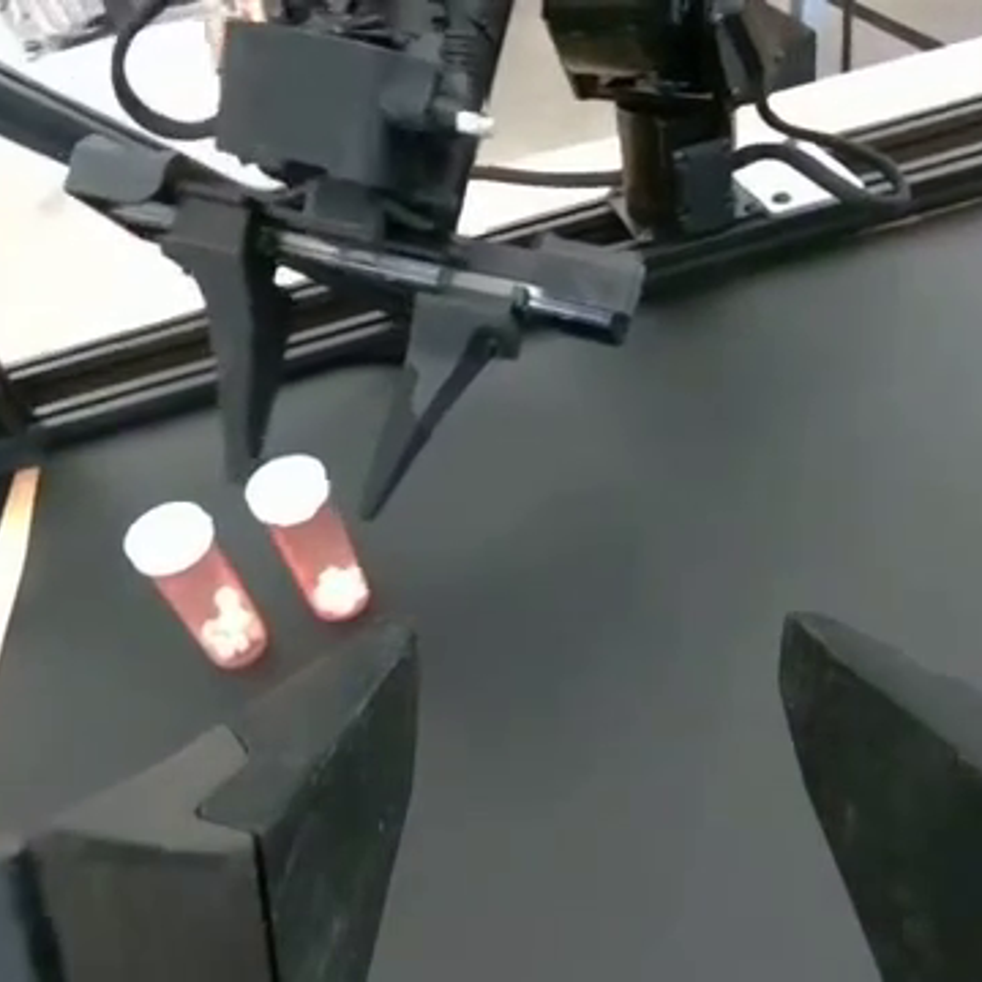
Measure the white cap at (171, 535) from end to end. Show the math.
Actual size ≈ 2.7 cm
Edge pixels: (138, 569), (200, 507)
Apparent size = √((200 - 138)² + (569 - 507)²) = 88 px
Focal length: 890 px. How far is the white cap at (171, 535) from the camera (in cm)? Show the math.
Distance from the camera = focal length × actual size / apparent size = 890 × 2.7 / 88 = 27.3 cm
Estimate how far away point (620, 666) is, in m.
0.289
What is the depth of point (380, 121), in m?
0.232
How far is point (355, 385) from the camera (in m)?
0.423
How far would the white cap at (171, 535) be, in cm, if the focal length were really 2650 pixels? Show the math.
Distance from the camera = focal length × actual size / apparent size = 2650 × 2.7 / 88 = 81.3 cm
